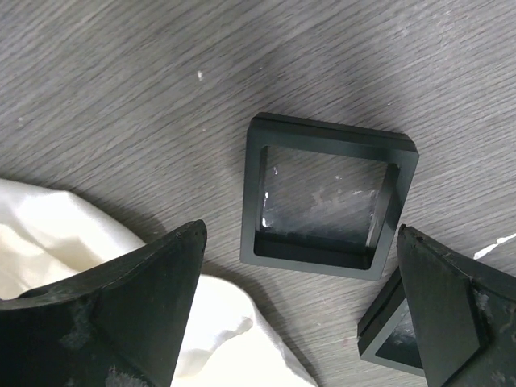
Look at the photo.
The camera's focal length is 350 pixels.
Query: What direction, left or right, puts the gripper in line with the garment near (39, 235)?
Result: left
